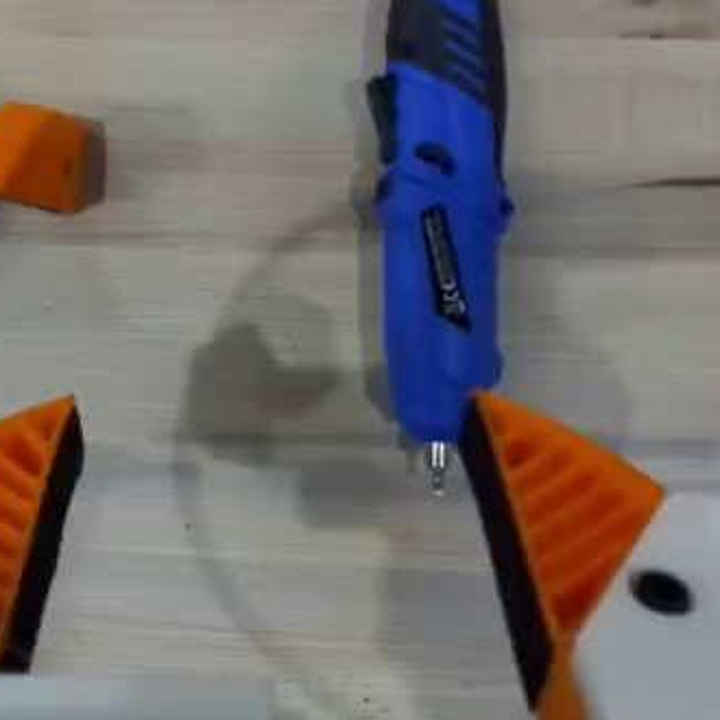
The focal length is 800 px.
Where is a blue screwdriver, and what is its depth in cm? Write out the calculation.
Location: (435, 94)
Edges: (385, 248), (499, 242)
Apparent size = sqrt((499 - 385)^2 + (248 - 242)^2) = 114 px
Actual size ≈ 4.5 cm
Depth = focal length * actual size / apparent size = 800 * 4.5 / 114 = 31.6 cm
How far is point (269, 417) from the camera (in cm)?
36.9
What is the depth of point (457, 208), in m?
0.310
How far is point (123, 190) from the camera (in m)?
0.360
